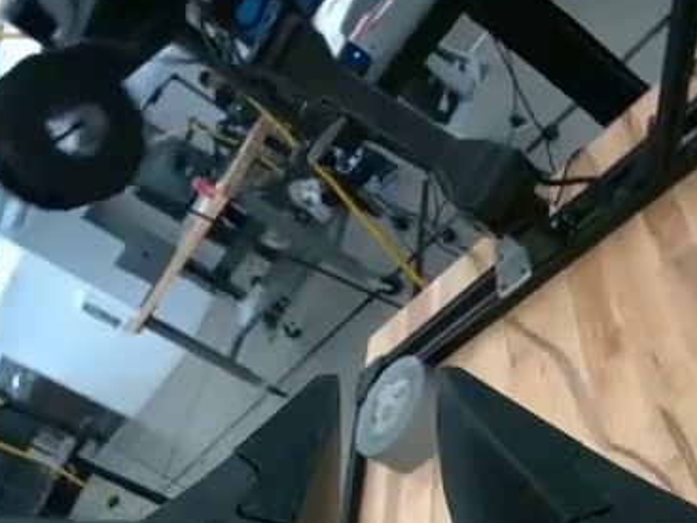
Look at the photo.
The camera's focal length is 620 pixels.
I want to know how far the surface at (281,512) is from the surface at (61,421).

~2.92 metres

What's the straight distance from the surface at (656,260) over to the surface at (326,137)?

It's about 0.63 metres.

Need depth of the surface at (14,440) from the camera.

2.48 metres or so.

